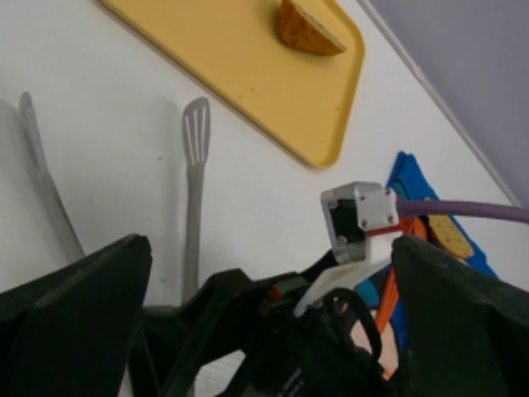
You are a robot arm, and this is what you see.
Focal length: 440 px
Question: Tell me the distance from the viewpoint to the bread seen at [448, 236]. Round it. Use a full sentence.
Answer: The depth of the bread seen at [448, 236] is 57 cm.

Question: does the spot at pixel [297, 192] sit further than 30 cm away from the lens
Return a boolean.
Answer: true

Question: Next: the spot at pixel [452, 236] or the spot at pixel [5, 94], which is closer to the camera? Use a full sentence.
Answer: Of the spot at pixel [452, 236] and the spot at pixel [5, 94], the camera is closer to the spot at pixel [5, 94].

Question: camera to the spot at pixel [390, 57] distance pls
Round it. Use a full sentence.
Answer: Seen from the camera, the spot at pixel [390, 57] lies at a depth of 63 cm.

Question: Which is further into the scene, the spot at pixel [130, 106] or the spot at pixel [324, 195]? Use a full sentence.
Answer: Between the spot at pixel [324, 195] and the spot at pixel [130, 106], the one that lies farther from the camera is the spot at pixel [130, 106].

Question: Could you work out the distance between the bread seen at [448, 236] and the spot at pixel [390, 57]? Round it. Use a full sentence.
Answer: Between the bread seen at [448, 236] and the spot at pixel [390, 57], the distance is 27 cm.

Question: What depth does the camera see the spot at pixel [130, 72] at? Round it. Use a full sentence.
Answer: The spot at pixel [130, 72] sits 35 cm from the camera.

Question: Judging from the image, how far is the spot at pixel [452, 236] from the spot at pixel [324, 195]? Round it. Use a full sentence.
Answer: A straight line from the spot at pixel [452, 236] to the spot at pixel [324, 195] would be 41 cm long.

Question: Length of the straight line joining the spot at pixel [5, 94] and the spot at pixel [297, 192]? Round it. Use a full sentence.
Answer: As the crow flies, the spot at pixel [5, 94] to the spot at pixel [297, 192] is 27 cm.

